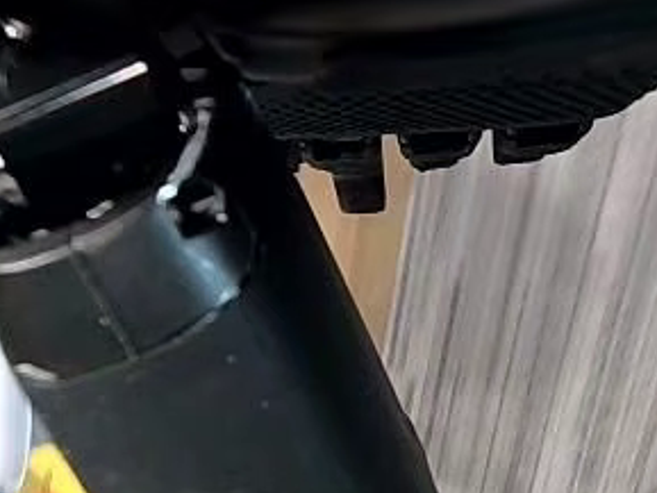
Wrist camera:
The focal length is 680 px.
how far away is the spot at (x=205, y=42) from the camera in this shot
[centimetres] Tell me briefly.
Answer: Approximately 6.5 cm.
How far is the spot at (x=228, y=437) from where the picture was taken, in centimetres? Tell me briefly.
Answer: About 7.3 cm from the camera.
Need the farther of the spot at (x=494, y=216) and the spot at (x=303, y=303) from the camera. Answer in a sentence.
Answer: The spot at (x=494, y=216) is farther.
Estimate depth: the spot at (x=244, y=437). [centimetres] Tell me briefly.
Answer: About 7.3 cm from the camera.
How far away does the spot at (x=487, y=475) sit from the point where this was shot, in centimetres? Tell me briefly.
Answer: About 78.9 cm from the camera.
